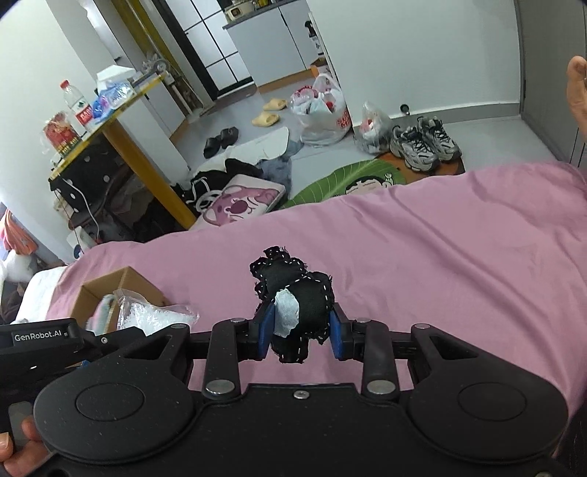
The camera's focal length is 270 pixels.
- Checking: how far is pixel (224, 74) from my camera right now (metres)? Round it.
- 2.46 metres
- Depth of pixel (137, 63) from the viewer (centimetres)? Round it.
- 198 centimetres
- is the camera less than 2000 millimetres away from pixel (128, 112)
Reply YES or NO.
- YES
